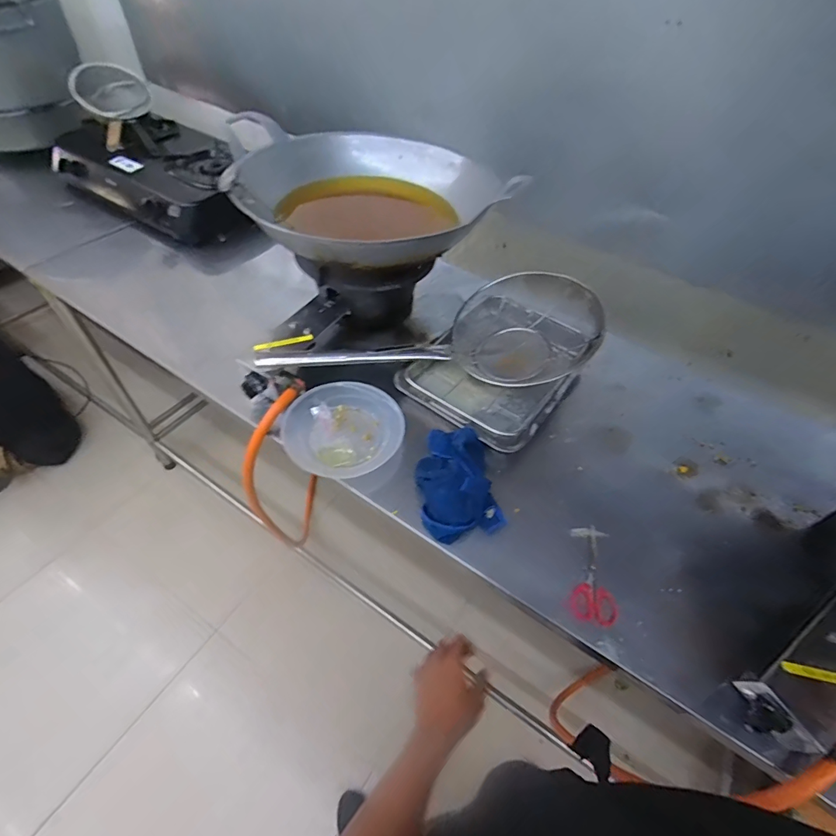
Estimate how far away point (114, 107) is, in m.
1.201
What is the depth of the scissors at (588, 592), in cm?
69.1
